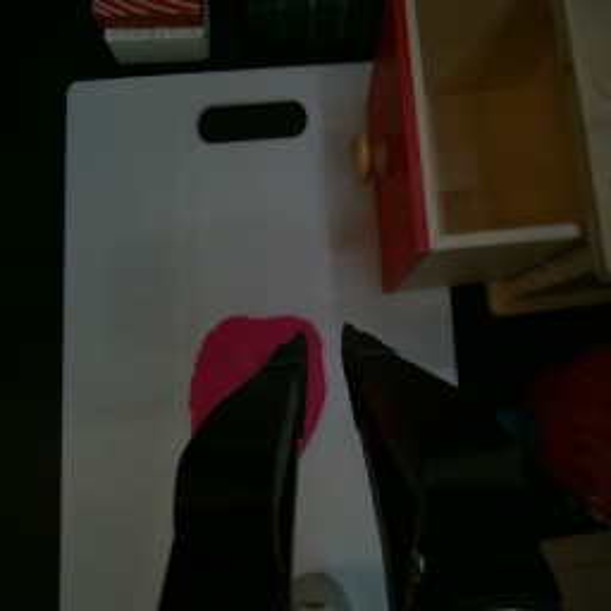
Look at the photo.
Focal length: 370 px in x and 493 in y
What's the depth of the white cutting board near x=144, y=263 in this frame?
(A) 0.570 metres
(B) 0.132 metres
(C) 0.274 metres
C
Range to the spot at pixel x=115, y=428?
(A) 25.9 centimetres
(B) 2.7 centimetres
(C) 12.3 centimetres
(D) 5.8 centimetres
A
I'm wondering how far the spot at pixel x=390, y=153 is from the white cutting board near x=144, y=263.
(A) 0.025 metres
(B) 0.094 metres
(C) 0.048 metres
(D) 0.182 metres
D
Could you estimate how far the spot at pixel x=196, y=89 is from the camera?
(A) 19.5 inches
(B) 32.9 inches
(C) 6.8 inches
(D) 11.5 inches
D
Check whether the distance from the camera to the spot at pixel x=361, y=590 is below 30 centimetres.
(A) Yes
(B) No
A
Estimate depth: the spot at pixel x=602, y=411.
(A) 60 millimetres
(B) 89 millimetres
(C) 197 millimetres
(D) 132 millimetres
C
